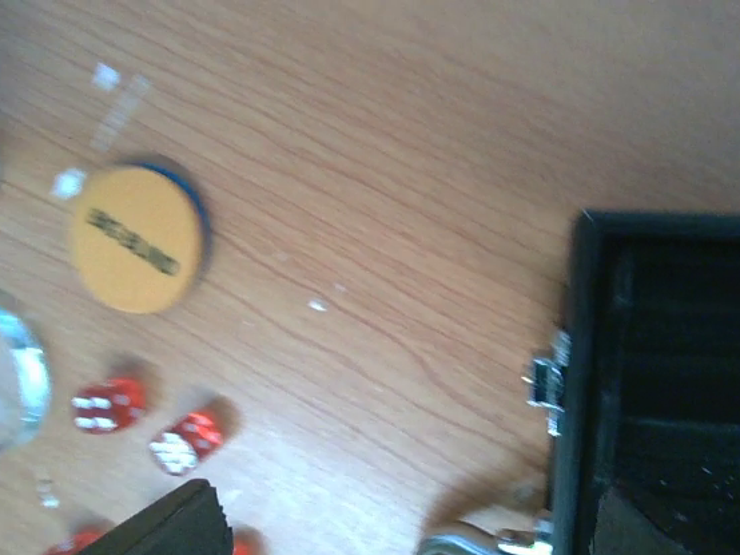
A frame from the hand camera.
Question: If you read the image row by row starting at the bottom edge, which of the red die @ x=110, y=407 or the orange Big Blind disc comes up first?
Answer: the red die

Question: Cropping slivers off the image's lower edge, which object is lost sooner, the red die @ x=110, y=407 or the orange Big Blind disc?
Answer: the red die

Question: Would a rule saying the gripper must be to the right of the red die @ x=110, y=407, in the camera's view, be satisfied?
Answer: yes

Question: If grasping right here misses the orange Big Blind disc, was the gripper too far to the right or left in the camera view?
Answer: right

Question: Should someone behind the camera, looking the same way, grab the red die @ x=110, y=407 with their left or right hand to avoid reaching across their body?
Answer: left

